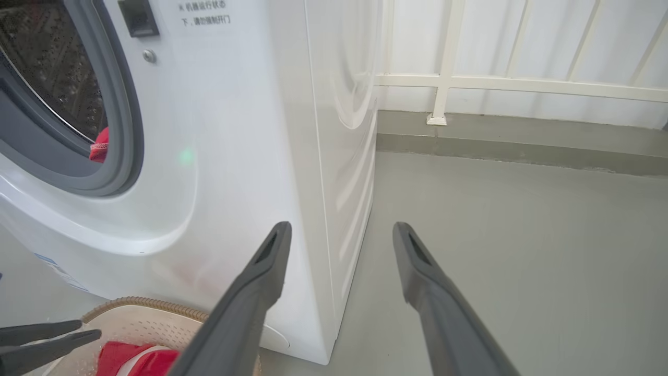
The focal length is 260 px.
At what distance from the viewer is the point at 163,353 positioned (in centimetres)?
40.1

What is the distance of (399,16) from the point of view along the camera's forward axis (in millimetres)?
919

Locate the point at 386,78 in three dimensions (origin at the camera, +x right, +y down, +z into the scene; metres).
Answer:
(0.216, -0.527, 1.024)

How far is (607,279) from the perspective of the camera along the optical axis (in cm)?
52.8

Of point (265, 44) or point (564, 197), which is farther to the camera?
point (564, 197)

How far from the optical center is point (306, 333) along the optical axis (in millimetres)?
344

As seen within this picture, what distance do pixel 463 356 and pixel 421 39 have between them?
1.145m

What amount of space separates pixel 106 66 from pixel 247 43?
0.136 meters

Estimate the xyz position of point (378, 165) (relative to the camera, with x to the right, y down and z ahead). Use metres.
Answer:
(0.168, -0.163, 0.959)

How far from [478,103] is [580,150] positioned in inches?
16.22

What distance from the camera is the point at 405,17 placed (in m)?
0.914

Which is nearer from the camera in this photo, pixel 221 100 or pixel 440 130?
pixel 221 100

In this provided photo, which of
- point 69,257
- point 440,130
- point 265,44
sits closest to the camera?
point 265,44

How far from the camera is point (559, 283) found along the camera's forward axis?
0.531 meters

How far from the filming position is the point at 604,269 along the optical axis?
1.808 ft

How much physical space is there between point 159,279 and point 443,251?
0.578m

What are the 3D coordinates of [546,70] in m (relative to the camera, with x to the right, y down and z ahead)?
(0.768, -0.498, 0.884)

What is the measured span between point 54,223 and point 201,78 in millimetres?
406

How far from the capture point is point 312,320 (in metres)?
0.313

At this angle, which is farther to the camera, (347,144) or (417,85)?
(417,85)

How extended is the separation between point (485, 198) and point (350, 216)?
56.3 cm

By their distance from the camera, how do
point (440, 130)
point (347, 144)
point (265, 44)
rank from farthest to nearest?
point (440, 130)
point (347, 144)
point (265, 44)

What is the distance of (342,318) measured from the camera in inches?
19.55
